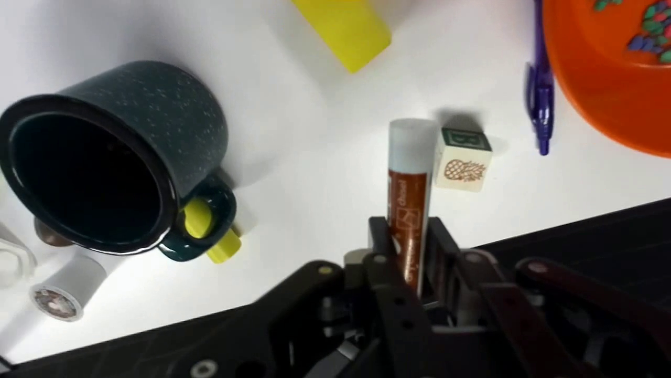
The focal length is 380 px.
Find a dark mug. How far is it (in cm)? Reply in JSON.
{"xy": [108, 146], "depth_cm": 26.0}
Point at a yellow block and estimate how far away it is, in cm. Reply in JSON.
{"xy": [346, 21], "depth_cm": 20.8}
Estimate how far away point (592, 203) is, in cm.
28.0
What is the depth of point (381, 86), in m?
0.253
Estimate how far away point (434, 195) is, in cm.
29.2
